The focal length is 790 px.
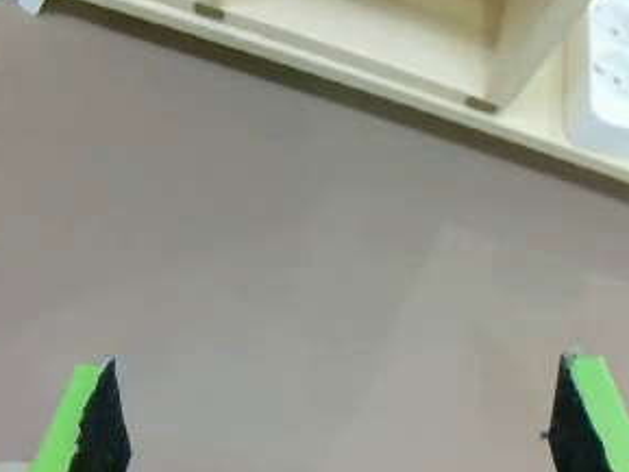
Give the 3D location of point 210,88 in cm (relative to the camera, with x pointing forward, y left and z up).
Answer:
(55.0, 7.4, 10.4)

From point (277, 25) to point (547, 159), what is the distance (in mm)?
226

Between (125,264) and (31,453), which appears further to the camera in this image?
(125,264)

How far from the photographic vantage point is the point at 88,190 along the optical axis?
1.693 feet

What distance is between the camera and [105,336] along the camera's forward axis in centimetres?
49.0

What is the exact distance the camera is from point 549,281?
543 mm

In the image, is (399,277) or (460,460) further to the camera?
(399,277)

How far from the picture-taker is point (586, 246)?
1.821 feet

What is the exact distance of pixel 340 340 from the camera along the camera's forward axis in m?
0.510

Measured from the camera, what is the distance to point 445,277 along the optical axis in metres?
0.533

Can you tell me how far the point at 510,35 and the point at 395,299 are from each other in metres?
0.188

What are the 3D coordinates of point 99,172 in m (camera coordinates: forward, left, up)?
(0.521, 0.146, 0.041)

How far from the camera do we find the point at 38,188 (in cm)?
51.2

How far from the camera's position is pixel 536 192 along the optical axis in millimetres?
562

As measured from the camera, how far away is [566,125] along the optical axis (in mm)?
518

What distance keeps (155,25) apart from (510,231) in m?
0.298

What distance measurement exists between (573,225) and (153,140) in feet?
1.006

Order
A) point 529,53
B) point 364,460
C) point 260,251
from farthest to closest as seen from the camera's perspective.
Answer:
point 260,251, point 364,460, point 529,53

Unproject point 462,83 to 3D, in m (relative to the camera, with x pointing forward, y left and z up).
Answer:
(0.503, -0.097, 0.099)

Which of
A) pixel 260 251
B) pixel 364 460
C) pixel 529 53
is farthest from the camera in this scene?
pixel 260 251

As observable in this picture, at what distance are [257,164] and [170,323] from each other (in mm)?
124

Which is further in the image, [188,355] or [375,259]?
[375,259]

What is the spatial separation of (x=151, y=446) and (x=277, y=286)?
0.132 metres
